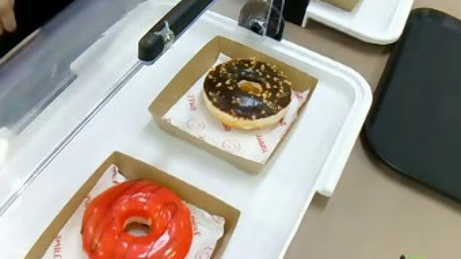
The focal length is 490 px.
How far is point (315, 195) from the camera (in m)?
0.472
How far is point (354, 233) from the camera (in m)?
0.449
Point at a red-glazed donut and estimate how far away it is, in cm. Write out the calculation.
Position in the image: (148, 258)
Edges: (86, 207), (186, 254)
Size in pixels = √((186 − 86)² + (254 − 207)²) = 110 px
Actual size ≈ 9.1 cm
Depth = focal length × actual size / size in pixels = 490 × 9.1 / 110 = 40.5 cm
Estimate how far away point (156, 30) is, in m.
0.297
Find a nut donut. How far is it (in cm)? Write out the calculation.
Position in the image: (247, 91)
Edges: (204, 94), (290, 94)
Size in pixels = 290 − 204 = 86 px
Actual size ≈ 9.2 cm
Depth = focal length × actual size / size in pixels = 490 × 9.2 / 86 = 52.4 cm
